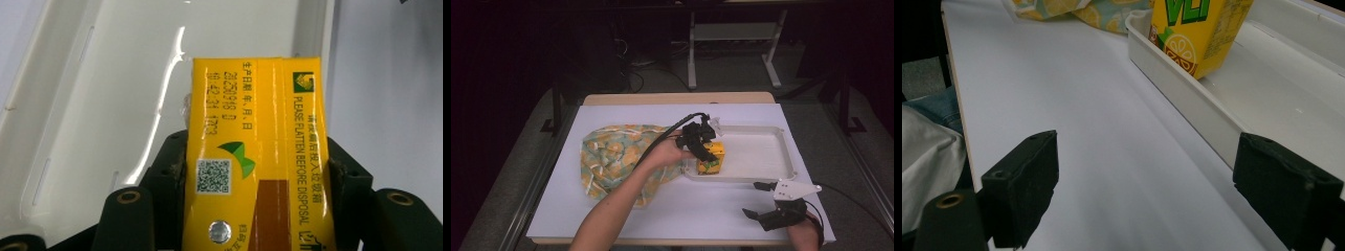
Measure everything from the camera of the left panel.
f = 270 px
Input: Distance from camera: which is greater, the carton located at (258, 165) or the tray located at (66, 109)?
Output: the tray
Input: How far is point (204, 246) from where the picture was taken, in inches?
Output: 2.8 inches
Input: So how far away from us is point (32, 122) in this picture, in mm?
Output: 196 millimeters
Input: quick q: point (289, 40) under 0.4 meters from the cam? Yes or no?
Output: yes
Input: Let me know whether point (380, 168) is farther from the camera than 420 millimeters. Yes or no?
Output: no
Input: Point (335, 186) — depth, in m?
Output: 0.075 meters
